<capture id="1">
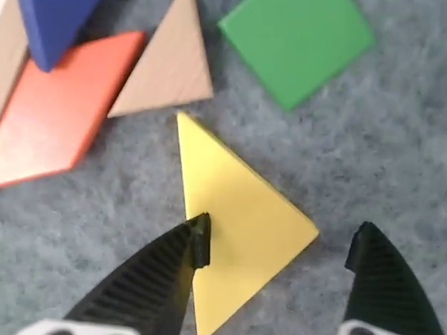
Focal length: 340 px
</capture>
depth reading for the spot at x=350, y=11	9.7 cm
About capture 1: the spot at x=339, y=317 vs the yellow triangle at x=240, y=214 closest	the yellow triangle at x=240, y=214
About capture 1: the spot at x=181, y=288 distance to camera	9.7 cm
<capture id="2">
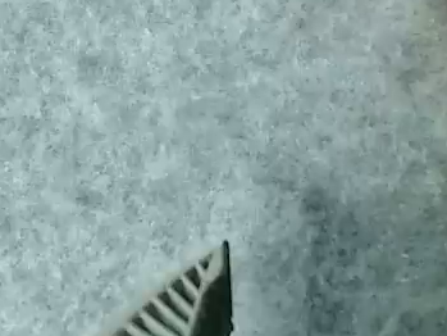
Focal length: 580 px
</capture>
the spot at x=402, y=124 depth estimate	15.8 cm
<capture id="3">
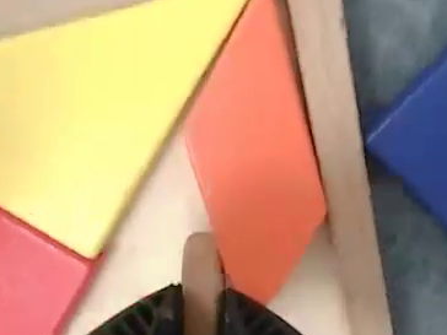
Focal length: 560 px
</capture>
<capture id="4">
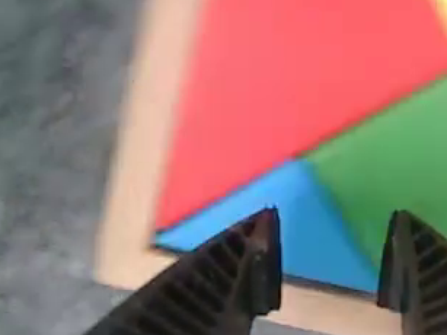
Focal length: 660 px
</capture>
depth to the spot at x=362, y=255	14.0 cm
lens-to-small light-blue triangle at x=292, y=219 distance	13.9 cm
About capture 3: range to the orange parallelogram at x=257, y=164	12.0 cm
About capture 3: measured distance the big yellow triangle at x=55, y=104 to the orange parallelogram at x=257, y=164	4.5 cm
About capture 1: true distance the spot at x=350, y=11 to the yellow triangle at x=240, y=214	7.1 cm
